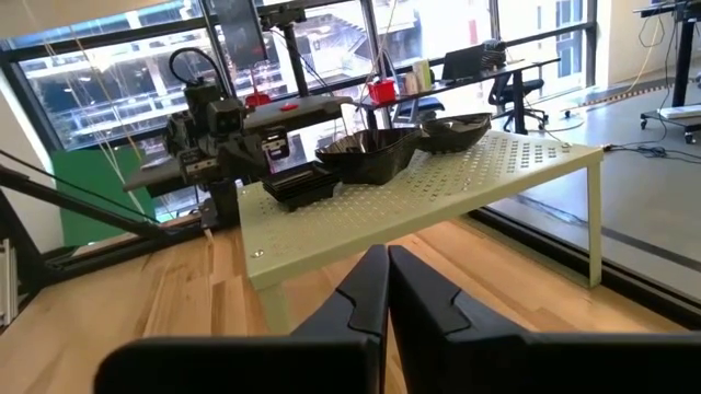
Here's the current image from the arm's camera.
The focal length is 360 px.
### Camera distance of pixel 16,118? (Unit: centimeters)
Looks like 283.4 cm.

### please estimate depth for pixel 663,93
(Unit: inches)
Approximately 156.7 in.

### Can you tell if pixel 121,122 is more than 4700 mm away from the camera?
No.

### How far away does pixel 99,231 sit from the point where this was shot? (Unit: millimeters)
3125 mm, roughly.

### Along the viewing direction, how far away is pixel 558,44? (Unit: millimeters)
It's 3944 mm away.

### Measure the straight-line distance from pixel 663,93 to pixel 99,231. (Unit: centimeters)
That's roughly 601.1 cm.

